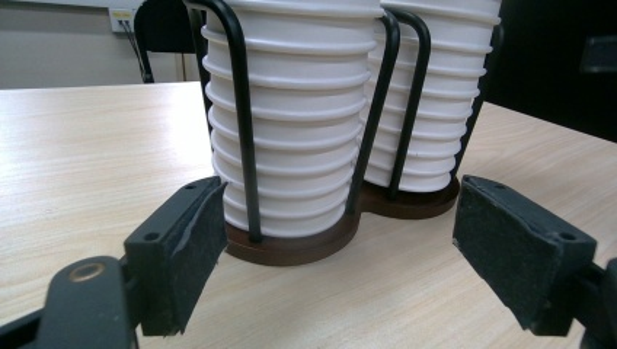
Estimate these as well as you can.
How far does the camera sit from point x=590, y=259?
6.5 centimeters
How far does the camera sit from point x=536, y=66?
68.8 centimeters
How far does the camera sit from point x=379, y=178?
22.5 centimeters
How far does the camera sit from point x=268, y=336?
14.1 centimeters
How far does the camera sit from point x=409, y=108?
19.3 centimeters
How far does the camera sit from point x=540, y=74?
68.3 centimeters
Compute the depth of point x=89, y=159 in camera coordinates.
26.0 centimeters
